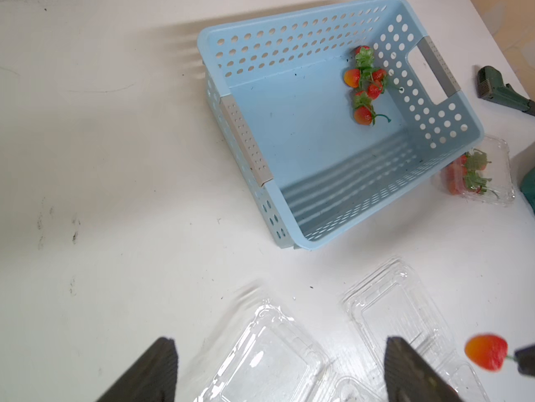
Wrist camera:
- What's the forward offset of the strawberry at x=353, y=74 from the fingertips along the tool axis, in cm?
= 36.2
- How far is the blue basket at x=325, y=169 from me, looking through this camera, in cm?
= 35.1
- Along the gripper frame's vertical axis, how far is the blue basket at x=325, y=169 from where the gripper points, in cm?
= down 4.5
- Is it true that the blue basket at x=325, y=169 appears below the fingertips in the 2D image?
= no
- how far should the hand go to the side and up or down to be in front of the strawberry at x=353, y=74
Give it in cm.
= right 10.2 and up 5.1
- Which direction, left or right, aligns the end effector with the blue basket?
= right
